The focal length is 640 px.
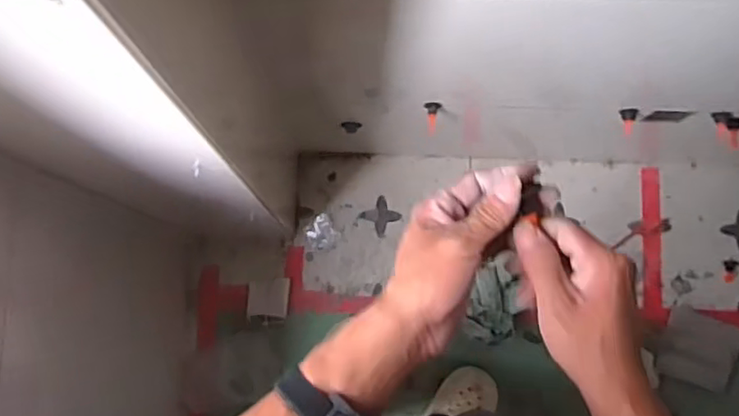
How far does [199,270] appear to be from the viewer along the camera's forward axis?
1.536 metres

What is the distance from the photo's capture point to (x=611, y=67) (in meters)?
1.502

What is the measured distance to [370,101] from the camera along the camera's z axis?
4.998ft

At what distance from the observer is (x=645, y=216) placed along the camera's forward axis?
1.531 metres

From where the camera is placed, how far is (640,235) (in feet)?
4.992

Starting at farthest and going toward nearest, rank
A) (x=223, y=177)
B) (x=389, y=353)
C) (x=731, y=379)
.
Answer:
1. (x=731, y=379)
2. (x=223, y=177)
3. (x=389, y=353)

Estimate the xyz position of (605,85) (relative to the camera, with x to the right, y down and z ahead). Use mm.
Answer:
(530, -276, 1512)

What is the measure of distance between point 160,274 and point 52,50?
1023 mm

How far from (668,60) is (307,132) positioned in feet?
2.708

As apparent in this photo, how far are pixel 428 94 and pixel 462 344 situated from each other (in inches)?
22.80

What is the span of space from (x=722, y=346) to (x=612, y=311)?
1187 mm

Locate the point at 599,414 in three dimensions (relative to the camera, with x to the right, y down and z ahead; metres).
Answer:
(0.155, 0.140, 0.443)

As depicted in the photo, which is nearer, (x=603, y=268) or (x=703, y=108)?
(x=603, y=268)

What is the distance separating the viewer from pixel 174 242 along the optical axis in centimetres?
147.6

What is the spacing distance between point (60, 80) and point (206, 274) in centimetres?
102.9

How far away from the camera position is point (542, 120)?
155.2 cm

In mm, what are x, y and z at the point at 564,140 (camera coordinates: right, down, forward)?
(453, -157, 1553)

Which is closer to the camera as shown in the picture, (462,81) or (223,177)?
(223,177)

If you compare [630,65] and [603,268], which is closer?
[603,268]

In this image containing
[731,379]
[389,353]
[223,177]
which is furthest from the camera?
[731,379]

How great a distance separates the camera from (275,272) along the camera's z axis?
4.934 ft

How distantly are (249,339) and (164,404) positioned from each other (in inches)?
10.03

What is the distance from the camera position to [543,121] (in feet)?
5.094
